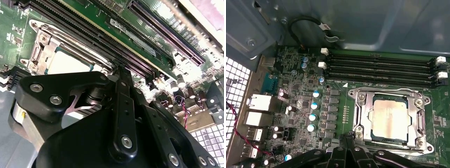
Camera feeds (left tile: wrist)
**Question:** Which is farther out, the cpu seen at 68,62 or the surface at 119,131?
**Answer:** cpu seen at 68,62

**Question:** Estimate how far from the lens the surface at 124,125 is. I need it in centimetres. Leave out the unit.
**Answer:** 7.4

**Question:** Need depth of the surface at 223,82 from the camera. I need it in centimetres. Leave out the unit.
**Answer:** 15.2

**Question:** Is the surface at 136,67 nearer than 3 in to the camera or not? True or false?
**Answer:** false

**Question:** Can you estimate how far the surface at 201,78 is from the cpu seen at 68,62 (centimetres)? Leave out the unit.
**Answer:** 15.3

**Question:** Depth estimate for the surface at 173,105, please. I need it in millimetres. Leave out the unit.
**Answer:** 198

